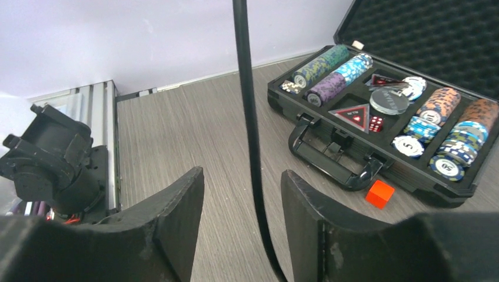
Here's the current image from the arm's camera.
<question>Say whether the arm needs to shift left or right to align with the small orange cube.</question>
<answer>My answer: right.</answer>
